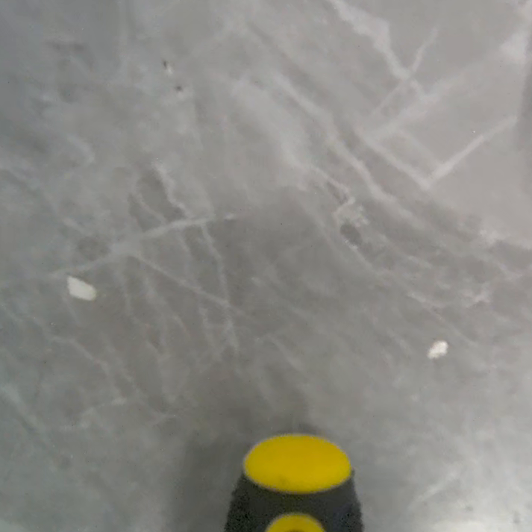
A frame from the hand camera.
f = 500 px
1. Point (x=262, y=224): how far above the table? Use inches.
0.0
